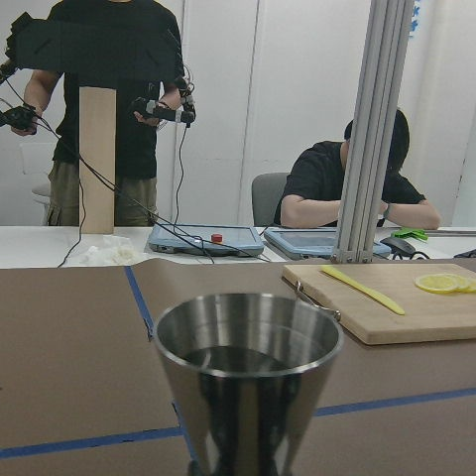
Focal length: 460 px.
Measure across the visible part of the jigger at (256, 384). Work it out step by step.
True size ~ 6.6 cm
Edges: (170, 384), (325, 384)
Apparent size = 325 - 170 = 155 px
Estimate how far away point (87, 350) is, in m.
0.466
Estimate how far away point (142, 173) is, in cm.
166.9
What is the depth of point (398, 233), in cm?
151.0
